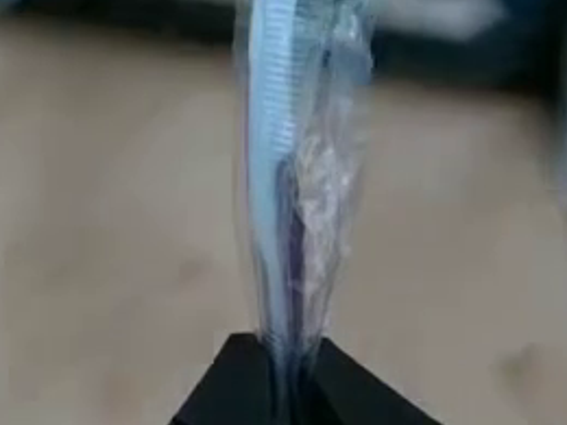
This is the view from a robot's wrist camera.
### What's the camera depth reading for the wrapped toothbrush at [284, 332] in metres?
Close to 0.097 m.

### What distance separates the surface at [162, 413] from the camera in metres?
Close to 0.283 m.

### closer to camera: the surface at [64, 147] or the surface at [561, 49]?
Should be the surface at [64, 147].

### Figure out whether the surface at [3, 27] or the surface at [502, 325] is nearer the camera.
Should be the surface at [502, 325].

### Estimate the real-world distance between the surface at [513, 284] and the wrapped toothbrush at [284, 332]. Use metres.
Just about 0.307 m.

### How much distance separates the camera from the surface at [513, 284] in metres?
Looks like 0.379 m.

